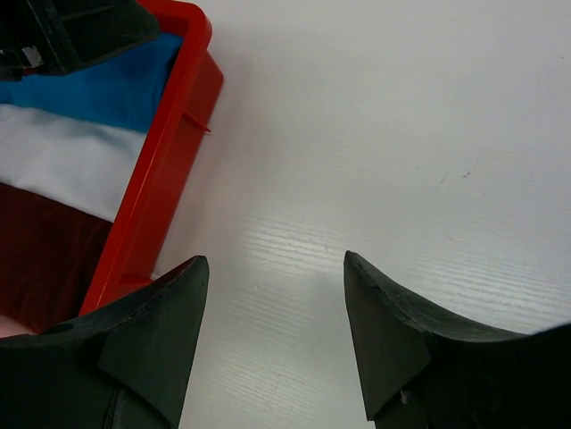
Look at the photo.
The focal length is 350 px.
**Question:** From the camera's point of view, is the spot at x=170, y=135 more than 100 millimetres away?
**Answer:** yes

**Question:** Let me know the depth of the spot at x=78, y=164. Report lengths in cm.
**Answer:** 31.8 centimetres

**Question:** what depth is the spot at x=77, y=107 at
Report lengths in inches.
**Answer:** 12.3 inches

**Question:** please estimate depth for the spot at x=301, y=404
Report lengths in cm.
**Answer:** 27.3 centimetres

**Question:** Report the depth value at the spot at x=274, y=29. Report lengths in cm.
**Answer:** 33.2 centimetres

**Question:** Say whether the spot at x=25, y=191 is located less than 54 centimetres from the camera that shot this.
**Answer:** yes

